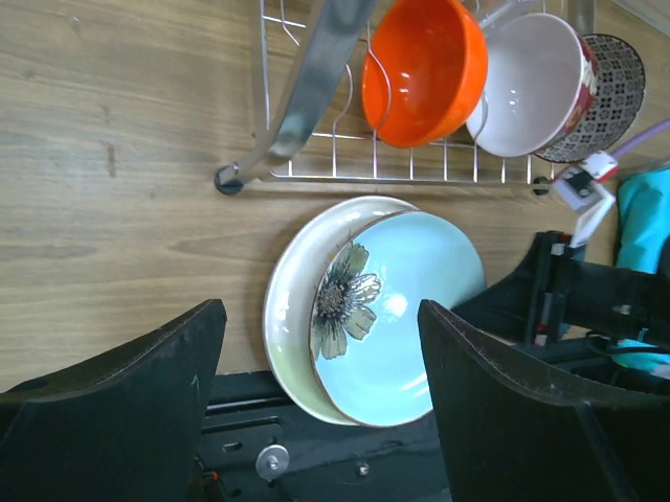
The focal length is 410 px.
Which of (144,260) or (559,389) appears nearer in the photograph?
(559,389)

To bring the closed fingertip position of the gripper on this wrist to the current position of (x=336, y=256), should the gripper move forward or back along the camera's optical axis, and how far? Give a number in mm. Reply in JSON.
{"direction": "forward", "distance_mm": 186}

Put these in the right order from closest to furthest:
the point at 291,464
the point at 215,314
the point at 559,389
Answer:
the point at 559,389
the point at 215,314
the point at 291,464

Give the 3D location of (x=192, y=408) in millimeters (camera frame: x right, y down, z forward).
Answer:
(-42, 43, 116)

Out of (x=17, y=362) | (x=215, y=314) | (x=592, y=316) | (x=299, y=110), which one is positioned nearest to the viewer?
(x=215, y=314)

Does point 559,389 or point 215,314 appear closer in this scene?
point 559,389

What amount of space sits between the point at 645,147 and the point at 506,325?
46.0 cm

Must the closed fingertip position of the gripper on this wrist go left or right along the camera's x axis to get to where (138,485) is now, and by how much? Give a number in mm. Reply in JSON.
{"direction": "left", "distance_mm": 36}

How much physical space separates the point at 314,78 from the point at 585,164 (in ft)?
0.90

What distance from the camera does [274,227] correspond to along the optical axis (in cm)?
35.8

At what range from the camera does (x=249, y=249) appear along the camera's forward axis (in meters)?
0.35

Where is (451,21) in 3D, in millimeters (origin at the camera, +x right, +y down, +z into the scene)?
(79, -163, 282)

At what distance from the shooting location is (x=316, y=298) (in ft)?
1.10

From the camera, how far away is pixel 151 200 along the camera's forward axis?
1.027 ft

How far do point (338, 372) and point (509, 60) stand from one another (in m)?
0.32

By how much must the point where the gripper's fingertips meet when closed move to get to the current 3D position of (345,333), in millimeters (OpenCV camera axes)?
(14, 49, 213)

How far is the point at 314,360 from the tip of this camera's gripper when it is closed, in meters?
0.20

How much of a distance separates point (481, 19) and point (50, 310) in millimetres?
392

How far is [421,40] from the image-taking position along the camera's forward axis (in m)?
0.32

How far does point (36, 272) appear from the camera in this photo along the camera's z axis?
282 millimetres

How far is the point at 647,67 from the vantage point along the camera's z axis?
0.61 m

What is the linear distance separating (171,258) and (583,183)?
34.1 cm

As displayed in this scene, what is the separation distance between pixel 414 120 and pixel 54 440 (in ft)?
1.05

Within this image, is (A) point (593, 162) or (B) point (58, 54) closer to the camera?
(B) point (58, 54)

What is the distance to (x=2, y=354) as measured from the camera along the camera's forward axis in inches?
10.85

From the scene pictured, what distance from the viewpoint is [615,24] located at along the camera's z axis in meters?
0.57

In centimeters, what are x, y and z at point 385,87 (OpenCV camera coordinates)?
(4.1, -14.5, 35.0)
